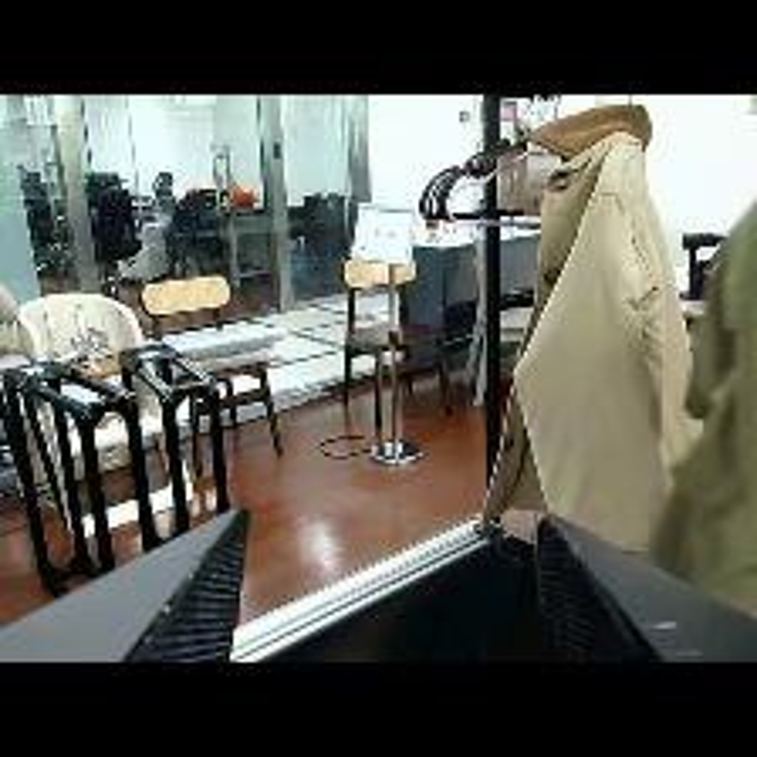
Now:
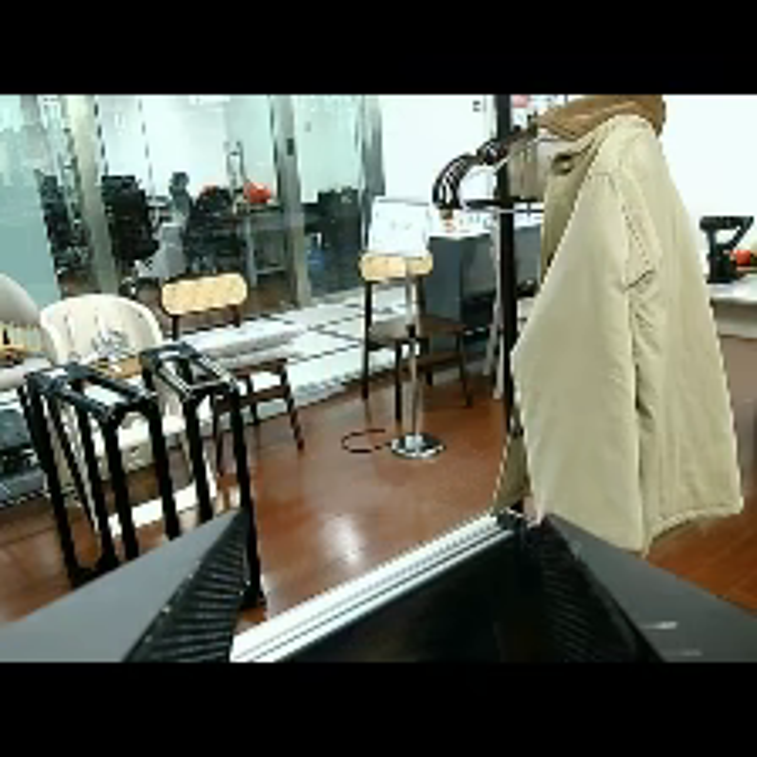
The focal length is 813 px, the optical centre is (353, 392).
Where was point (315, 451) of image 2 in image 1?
[294, 455]
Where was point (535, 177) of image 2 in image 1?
[523, 190]
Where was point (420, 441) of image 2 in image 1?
[400, 448]
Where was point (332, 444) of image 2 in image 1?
[311, 449]
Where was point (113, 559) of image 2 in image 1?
[86, 559]
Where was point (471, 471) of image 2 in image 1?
[449, 480]
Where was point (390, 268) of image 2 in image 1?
[373, 275]
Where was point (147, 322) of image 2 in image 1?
[127, 322]
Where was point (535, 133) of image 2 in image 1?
[525, 147]
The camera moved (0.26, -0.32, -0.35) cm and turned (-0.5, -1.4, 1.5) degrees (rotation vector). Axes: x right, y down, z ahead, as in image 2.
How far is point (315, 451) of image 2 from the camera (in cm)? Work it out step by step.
Match in image 1: (294, 455)
Lens distortion: small
Without the rotation = (294, 455) rotated by (0.5, 1.4, -1.5) degrees = (316, 449)
Shift in y = 449 − 451 = -2 px, too small to triangulate
Estimated depth ≈ 301.7 cm
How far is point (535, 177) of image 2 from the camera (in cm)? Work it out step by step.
Match in image 1: (523, 190)
Lens distortion: small
Without the rotation = (523, 190) rotated by (0.5, 1.4, -1.5) degrees = (539, 177)
Shift in x = 539 − 535 = 4 px, too small to triangulate
Estimated depth ≈ 109.6 cm
